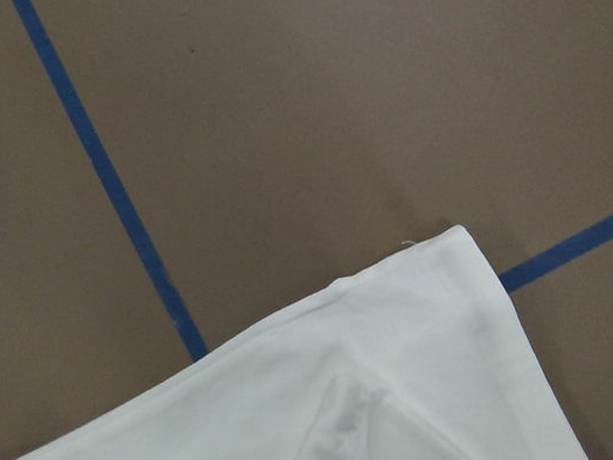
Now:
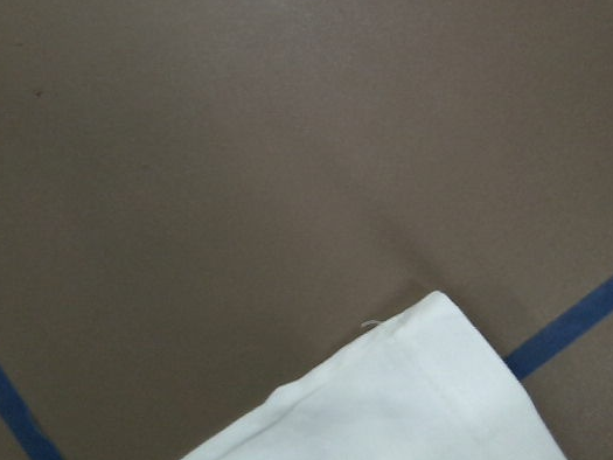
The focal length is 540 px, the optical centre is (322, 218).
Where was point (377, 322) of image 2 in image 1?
[413, 243]
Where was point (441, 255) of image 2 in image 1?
[464, 197]
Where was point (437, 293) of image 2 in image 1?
[458, 226]
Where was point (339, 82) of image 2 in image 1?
[405, 63]
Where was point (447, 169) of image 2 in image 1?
[477, 135]
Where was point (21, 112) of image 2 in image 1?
[176, 64]
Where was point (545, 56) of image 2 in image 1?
[564, 57]
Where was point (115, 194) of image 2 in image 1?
[236, 128]
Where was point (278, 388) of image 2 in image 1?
[337, 279]
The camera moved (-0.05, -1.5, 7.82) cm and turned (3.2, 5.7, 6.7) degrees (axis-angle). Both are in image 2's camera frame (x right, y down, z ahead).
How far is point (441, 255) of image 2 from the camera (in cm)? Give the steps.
In image 1: (464, 197)
Lens distortion: small
Without the rotation = (464, 197) rotated by (-3.2, -5.7, -6.7) degrees = (406, 214)
Shift in y = 214 − 255 = -41 px
Pixels from centre = 214 − 218 = -4 px
Depth = (focal length × move down − pixels from centre × move ahead) ÷ shift = (540 × (-1.5) − (-4) × 7.82) ÷ (-41) = (-810 − (-31.28)) ÷ (-41) = -778.72 ÷ (-41) = 19.0 cm
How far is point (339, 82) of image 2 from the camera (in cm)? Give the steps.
In image 1: (405, 63)
Lens distortion: small
Without the rotation = (405, 63) rotated by (-3.2, -5.7, -6.7) degrees = (334, 91)
Shift in y = 91 − 82 = 9 px, too small to triangulate
Depth ≈ 20.0 cm
